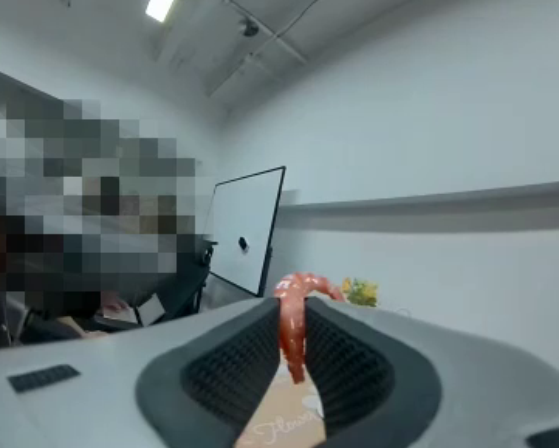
The shrimp at (291, 320) closer than 0.051 metres to the lens? Reply YES or NO.
NO
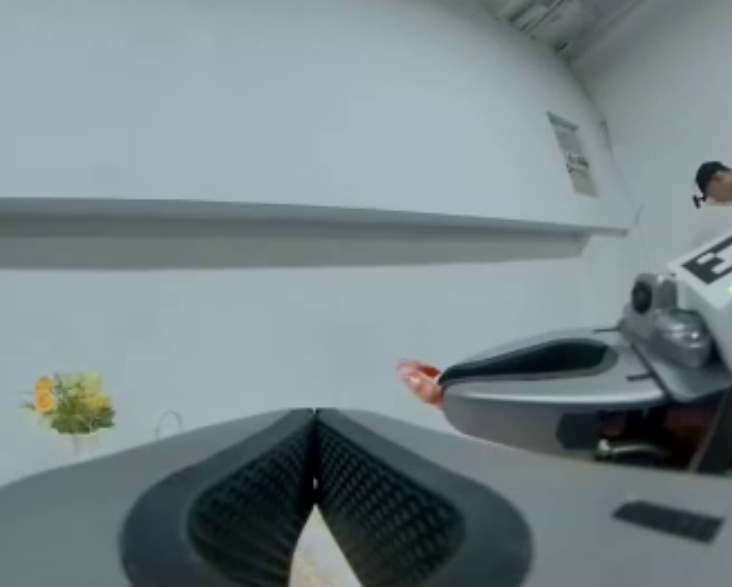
The spot at (310, 247) closer than 0.6 metres to the lens? Reply YES or NO.
NO
